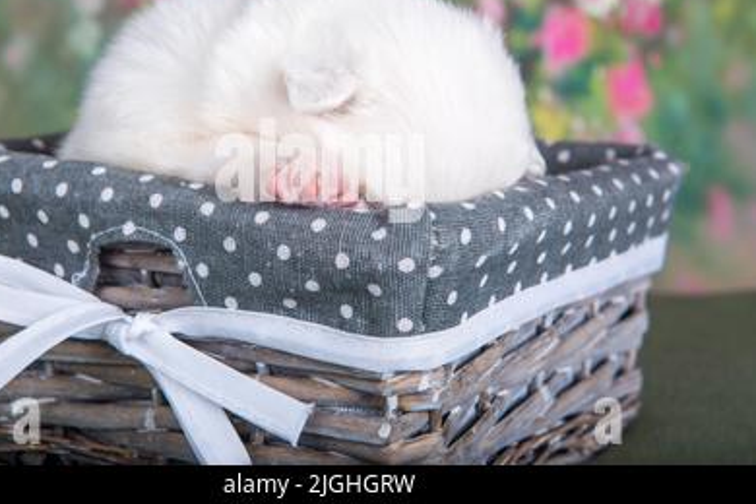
Question: How far away does the white ribbon bow @ (117,328) sit from the point where this was shot?
Answer: Roughly 0.695 m

